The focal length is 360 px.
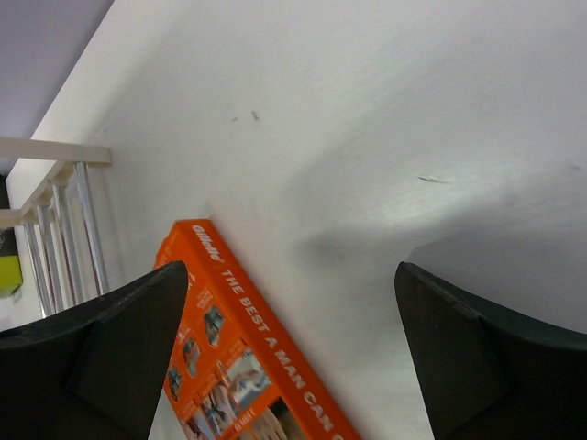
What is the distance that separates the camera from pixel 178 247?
21.4 cm

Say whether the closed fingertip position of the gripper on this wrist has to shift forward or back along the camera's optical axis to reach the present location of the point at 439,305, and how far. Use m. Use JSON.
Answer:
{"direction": "back", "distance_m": 0.045}

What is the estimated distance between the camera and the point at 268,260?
0.201 metres

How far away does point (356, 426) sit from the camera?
0.557ft

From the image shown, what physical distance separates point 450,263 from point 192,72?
0.649ft

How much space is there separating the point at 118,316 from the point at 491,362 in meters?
0.088

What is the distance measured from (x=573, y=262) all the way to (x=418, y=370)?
0.199 feet

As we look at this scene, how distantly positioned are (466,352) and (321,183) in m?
0.105

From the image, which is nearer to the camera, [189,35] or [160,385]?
[160,385]

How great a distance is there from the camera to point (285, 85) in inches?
7.37

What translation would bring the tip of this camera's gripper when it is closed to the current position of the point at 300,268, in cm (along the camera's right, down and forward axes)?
(0.7, 0.7, 3.8)

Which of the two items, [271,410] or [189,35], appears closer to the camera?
[271,410]

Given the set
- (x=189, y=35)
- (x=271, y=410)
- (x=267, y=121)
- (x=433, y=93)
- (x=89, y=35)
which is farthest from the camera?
(x=89, y=35)

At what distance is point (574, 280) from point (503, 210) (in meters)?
0.030

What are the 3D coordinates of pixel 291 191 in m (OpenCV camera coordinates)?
(0.000, -0.014, 0.189)

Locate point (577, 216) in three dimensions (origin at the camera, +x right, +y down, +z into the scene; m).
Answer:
(0.090, -0.001, 0.113)

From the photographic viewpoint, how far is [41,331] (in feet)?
0.249

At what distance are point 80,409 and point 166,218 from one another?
0.203 meters

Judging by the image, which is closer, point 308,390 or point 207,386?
point 308,390

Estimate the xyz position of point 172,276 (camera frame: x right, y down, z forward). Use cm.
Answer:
(-4.3, 2.1, 13.1)

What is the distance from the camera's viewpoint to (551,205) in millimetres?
117

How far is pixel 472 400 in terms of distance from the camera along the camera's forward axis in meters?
0.086

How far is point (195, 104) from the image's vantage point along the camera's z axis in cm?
23.8

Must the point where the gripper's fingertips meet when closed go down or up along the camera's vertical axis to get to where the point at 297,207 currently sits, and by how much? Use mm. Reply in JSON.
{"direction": "up", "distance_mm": 24}

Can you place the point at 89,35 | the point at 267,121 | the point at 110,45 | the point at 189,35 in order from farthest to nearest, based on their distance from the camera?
the point at 89,35
the point at 110,45
the point at 189,35
the point at 267,121

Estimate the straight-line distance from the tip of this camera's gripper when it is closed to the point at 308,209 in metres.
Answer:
0.042

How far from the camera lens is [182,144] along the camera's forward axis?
0.819ft
